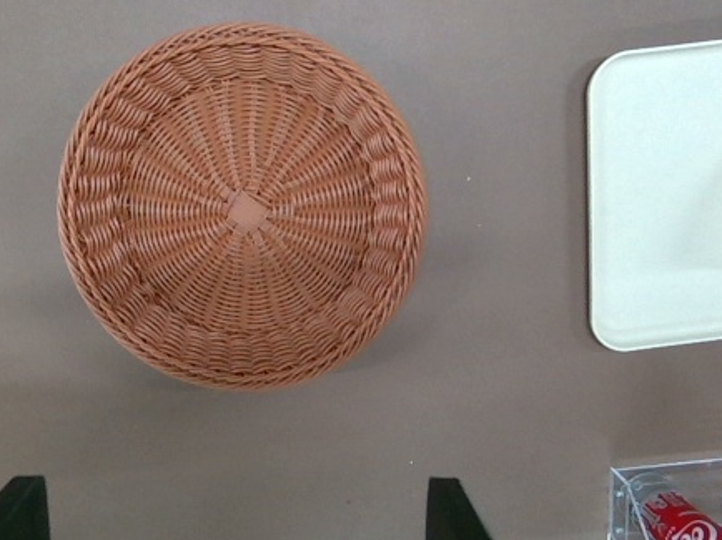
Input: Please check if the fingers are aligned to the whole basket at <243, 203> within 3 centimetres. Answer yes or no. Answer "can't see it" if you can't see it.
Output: no
